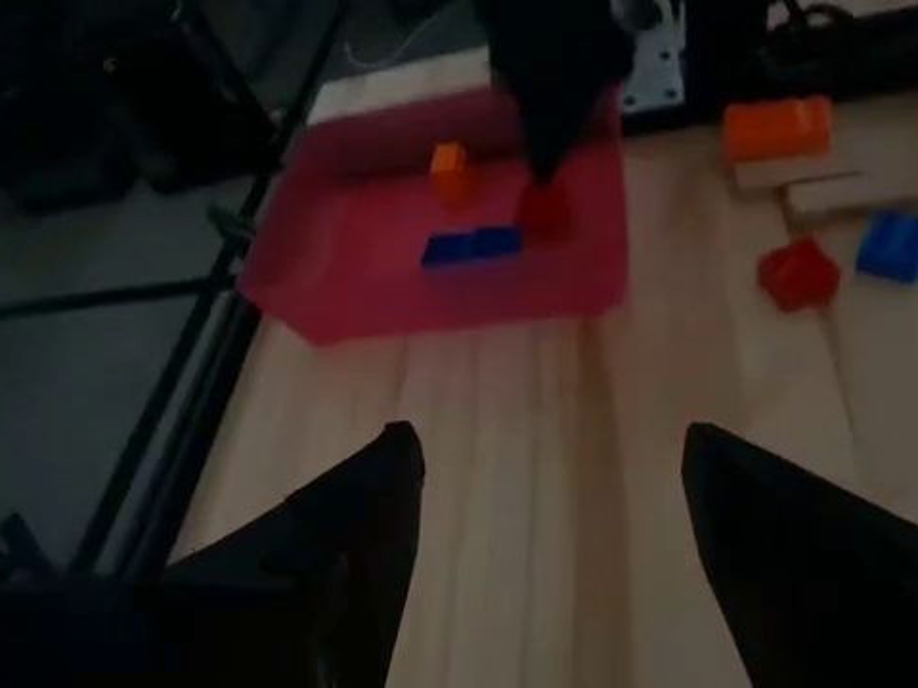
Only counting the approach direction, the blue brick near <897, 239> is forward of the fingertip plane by 24.8 centimeters.
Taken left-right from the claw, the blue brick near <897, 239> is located 20.9 centimeters to the right.
